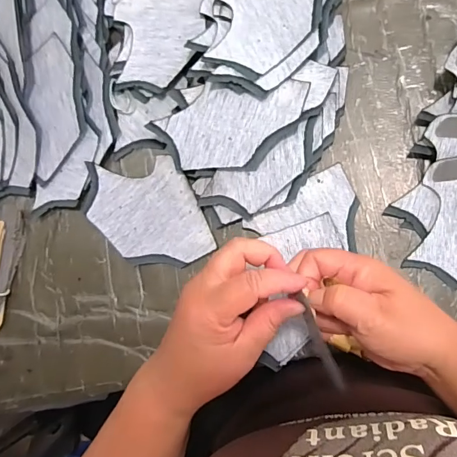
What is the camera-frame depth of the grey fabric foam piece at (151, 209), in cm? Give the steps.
Opposite edges: (86, 217), (204, 217)
Actual span across the line of sight: about 11.6 cm
Span in pixels = 204 - 86 = 118 px
Focal length: about 420 px
Depth = focal length * actual span / span in pixels = 420 * 11.6 / 118 = 41.3 cm
